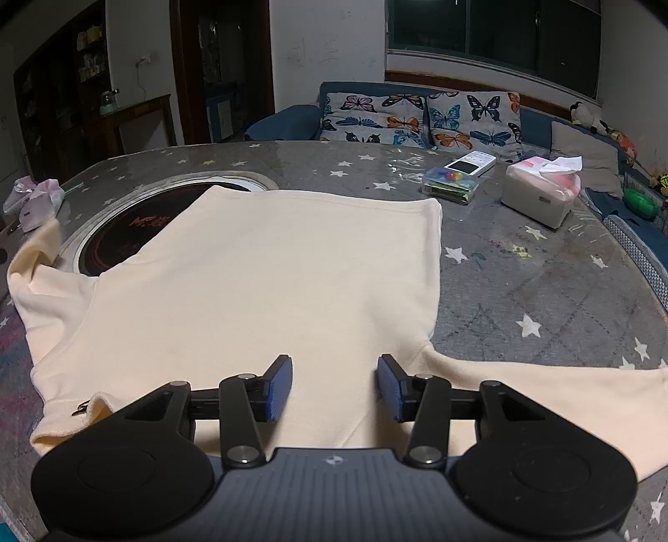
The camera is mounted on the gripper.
**Question:** How far does pixel <306, 126> lie from the point of view of this shot? Tell me briefly.
**Answer:** About 60.4 inches.

**Question:** Next, the distance between pixel <532, 151> and pixel <502, 460>. Tell me briefly.
**Answer:** Roughly 87.1 inches.

**Question:** Between pixel <86, 250> and pixel <306, 126>, how far is it? Tell me briefly.
**Answer:** About 59.2 inches apart.

**Question:** For my depth test, please say which of pixel <193, 251> and pixel <373, 49> is the farther object. Tell me briefly.
**Answer:** My answer is pixel <373, 49>.

**Question:** Find the distance between pixel <290, 166> and the camera. Tell me briefly.
**Answer:** About 17.3 inches from the camera.

